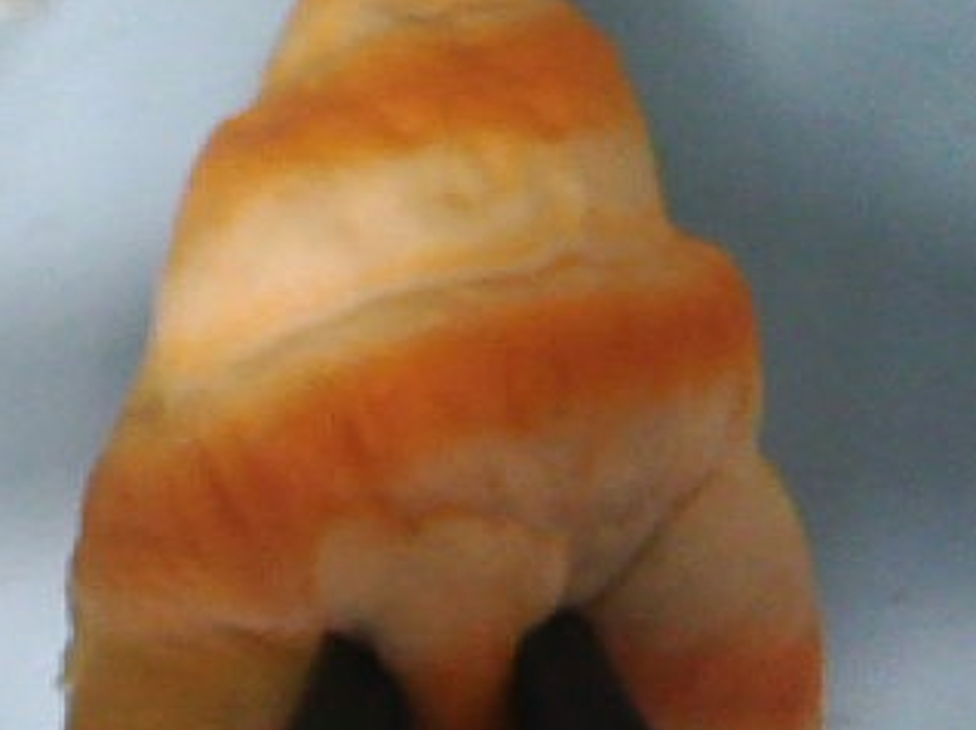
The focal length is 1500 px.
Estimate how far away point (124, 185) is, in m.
0.164
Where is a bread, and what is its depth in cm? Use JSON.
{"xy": [440, 403], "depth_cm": 11.3}
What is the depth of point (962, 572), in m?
0.184
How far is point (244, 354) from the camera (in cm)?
12.0
